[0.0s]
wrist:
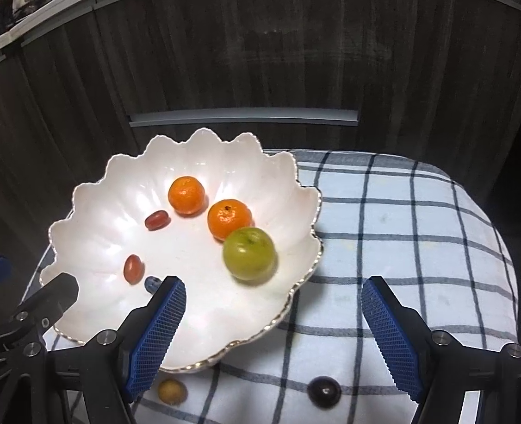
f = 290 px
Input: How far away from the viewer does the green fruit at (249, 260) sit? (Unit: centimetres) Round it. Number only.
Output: 24
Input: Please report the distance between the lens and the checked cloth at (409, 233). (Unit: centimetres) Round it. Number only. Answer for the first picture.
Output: 28
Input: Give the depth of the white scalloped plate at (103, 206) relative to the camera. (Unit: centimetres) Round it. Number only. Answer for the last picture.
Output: 31
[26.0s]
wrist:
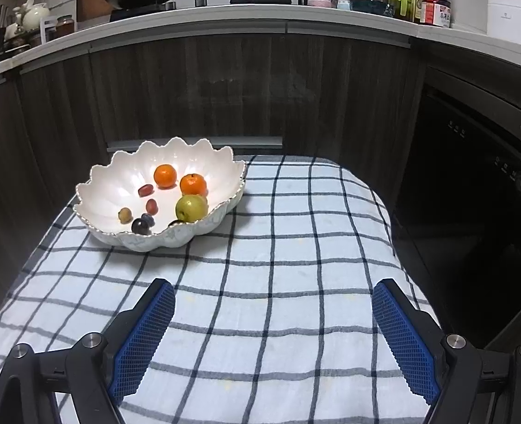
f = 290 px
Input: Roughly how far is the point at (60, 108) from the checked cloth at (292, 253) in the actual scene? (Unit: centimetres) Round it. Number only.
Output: 91
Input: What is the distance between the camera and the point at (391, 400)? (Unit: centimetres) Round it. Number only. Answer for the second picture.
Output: 21
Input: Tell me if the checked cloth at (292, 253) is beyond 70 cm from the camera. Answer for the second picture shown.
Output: No
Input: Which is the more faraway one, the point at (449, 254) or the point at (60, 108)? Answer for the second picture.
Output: point at (60, 108)
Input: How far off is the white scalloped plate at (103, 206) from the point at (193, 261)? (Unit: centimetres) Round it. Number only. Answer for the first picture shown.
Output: 14
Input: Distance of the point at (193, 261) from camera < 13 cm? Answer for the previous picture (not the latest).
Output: No
